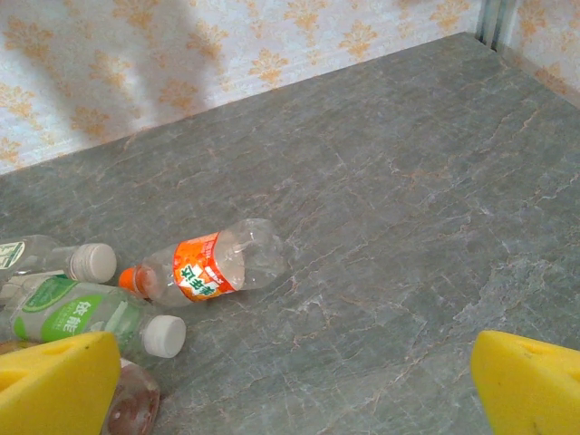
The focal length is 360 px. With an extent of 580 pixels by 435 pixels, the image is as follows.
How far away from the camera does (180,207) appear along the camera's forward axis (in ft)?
1.394

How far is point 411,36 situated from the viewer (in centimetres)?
54.4

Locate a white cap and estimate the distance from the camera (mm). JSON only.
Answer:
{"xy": [165, 336], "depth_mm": 273}

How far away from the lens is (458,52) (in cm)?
52.0

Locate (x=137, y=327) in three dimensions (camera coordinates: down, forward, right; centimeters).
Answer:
(9.0, 28.0, -12.4)

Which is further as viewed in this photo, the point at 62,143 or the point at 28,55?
the point at 62,143

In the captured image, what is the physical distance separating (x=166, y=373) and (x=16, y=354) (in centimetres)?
24.8

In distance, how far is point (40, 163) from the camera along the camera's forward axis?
55.8cm

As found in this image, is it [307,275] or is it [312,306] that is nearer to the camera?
[312,306]

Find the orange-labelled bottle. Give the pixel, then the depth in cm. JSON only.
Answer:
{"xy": [213, 265], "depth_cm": 28.9}

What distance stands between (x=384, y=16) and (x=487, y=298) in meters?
0.427

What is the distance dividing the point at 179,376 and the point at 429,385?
196 millimetres

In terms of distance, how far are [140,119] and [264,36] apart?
0.229 m

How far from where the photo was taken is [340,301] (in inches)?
12.08

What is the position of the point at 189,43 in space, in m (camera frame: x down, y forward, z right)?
(-0.237, 0.488, -0.144)

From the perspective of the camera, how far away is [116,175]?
0.495 metres

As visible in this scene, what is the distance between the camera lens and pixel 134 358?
27.5cm

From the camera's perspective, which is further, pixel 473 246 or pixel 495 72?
pixel 495 72

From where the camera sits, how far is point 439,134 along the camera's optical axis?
41.5 cm
